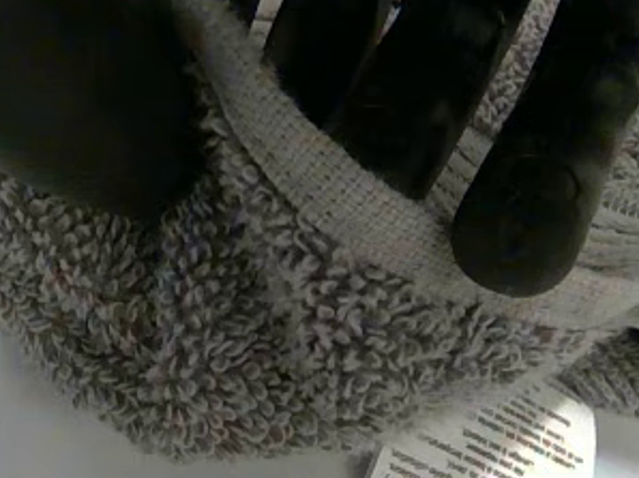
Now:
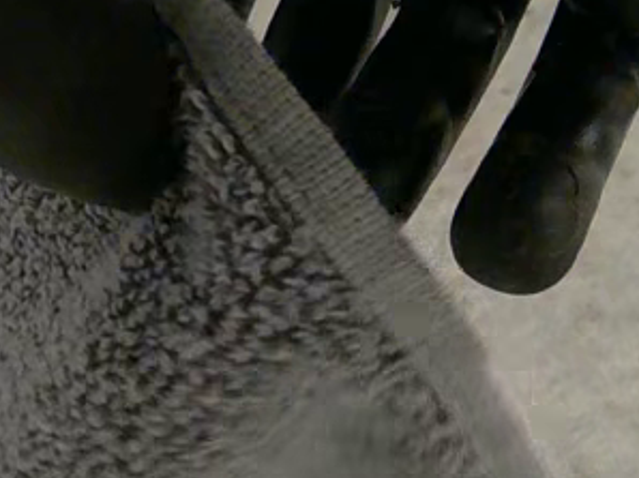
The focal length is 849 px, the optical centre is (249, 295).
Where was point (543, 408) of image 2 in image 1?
out of view
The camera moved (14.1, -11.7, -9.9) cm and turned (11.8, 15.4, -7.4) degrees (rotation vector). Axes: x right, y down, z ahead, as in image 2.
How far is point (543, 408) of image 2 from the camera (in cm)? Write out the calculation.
Match in image 1: out of view, so can't triangulate
Depth: about 65.2 cm
